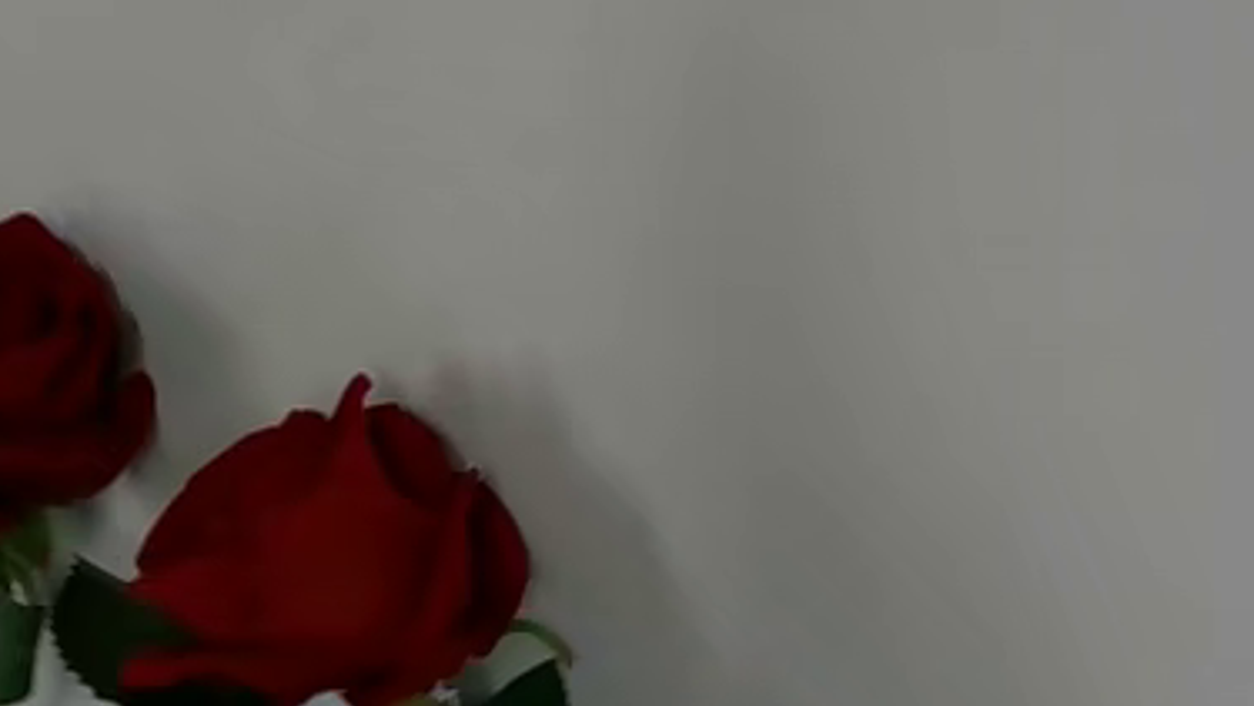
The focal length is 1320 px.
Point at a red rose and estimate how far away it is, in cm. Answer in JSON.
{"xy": [372, 560], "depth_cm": 27.7}
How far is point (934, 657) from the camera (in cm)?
28.3
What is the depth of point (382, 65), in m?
0.299
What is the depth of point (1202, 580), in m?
0.255
